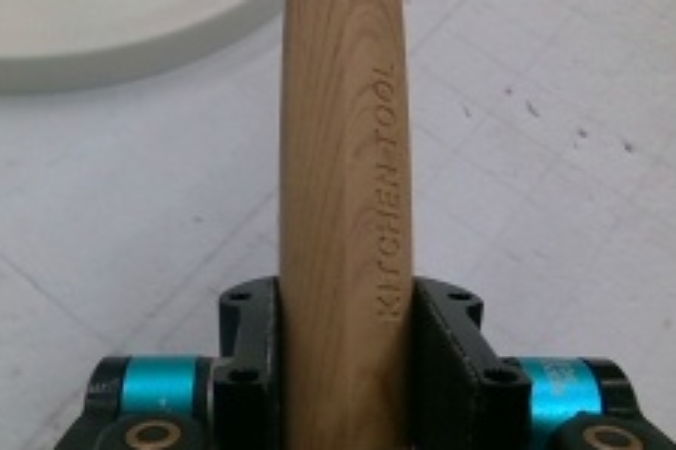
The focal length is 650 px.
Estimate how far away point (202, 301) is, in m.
0.160
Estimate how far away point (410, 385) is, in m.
0.087
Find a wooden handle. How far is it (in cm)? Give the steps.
Location: (347, 133)
Endpoints: (280, 262), (410, 262)
Size in the image = 410 - 280 = 130 px
Physical size: about 1.7 cm
Distance from the camera = focal length * physical size / size in the image = 650 * 1.7 / 130 = 8.5 cm
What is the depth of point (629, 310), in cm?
17.0
